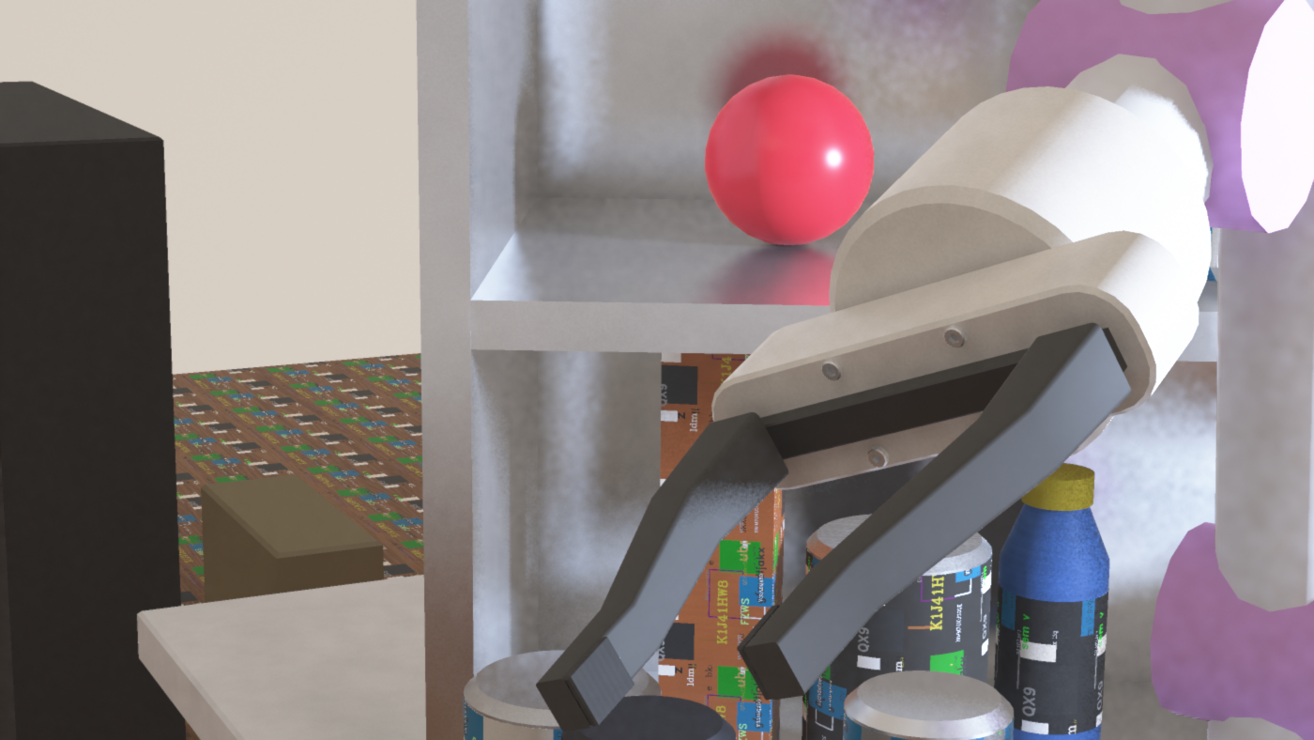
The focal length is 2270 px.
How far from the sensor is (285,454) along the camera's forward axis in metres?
4.61

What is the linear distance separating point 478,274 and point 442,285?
0.03 meters

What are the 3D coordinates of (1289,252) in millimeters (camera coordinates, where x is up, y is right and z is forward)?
(33, 179, 644)

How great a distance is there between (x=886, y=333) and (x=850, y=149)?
37.9cm

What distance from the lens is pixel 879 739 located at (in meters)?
0.69

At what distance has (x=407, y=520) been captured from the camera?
13.582ft

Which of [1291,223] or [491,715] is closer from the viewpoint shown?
[1291,223]

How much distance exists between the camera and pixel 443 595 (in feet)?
2.63

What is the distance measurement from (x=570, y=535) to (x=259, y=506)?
50.69 inches

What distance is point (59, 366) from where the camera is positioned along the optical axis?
2828 mm

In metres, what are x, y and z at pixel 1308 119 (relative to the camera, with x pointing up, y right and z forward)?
(0.067, 0.175, 0.610)

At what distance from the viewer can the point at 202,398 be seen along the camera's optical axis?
508.5 cm

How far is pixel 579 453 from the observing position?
1052 millimetres

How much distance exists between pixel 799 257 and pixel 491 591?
17.3cm

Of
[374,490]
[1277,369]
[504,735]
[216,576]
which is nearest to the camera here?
[1277,369]

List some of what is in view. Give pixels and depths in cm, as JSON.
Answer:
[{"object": "ball", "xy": [789, 160], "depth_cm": 86.2}]

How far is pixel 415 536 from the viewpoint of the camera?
4.04 m

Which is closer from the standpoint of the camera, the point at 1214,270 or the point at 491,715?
the point at 491,715
